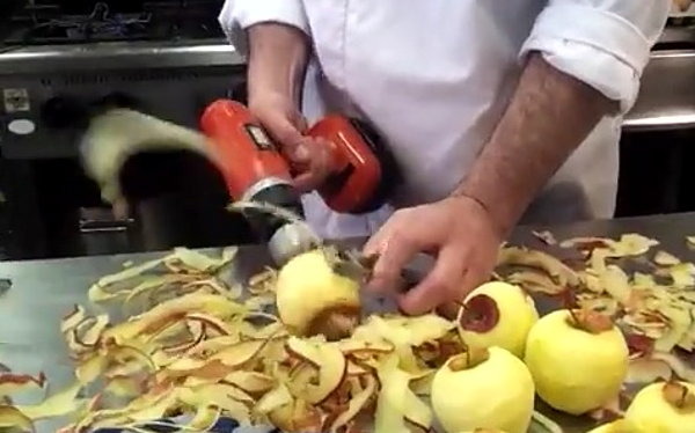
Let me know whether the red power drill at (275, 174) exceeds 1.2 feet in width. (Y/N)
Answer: N
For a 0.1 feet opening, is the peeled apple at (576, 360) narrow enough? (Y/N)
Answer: N
